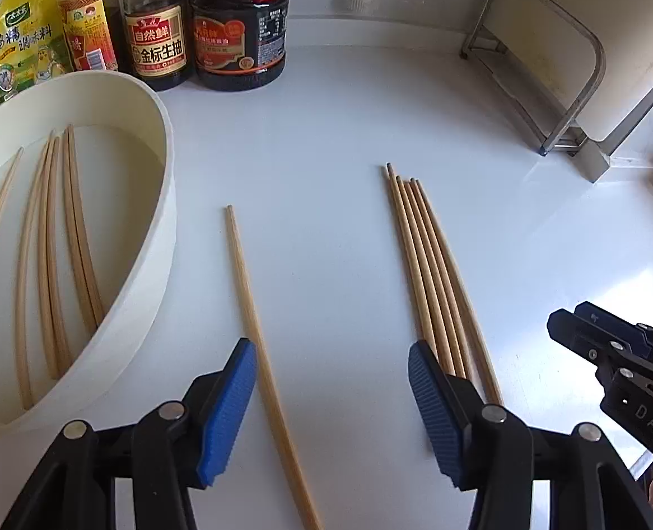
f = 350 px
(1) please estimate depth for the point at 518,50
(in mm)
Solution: approximately 330 millimeters
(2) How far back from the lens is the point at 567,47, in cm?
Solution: approximately 25.5 centimeters
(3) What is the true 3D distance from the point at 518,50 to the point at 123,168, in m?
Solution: approximately 0.468 meters
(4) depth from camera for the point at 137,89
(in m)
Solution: approximately 0.199 meters
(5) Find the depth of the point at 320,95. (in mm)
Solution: approximately 329 millimeters
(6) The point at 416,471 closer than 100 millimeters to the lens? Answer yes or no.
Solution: no
